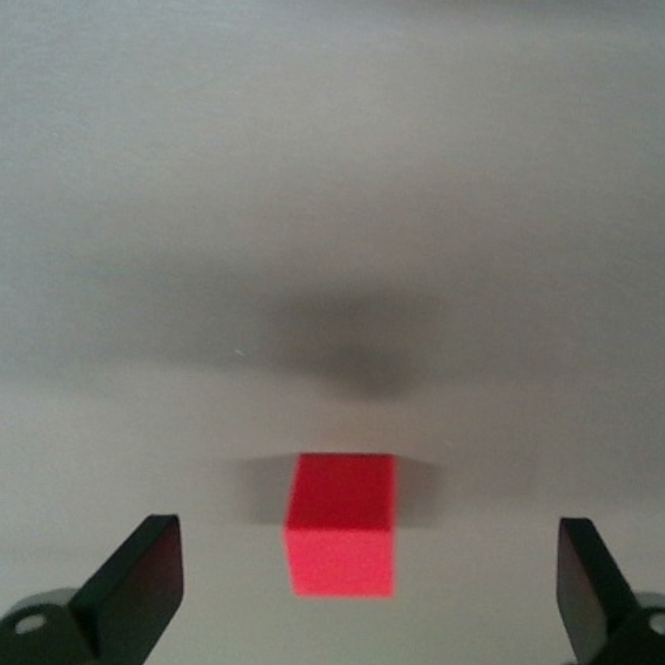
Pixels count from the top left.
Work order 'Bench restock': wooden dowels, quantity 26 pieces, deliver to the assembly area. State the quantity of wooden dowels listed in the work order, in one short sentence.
The work order lists 26 pieces of wooden dowels.
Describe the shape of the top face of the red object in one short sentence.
The top face of the red object is four-sided and roughly square.
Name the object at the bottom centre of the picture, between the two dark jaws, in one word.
Cube
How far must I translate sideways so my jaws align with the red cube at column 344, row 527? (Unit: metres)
Left 0.011 meters.
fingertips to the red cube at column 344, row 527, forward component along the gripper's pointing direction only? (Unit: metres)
0.034 meters.
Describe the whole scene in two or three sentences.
A bright red block sits on a plain grey surface, with a soft shadow on either side of it. Two dark gripper jaws reach in from the lower left and lower right corners, open on both sides of the block. A larger blurry shadow falls across the surface further up.
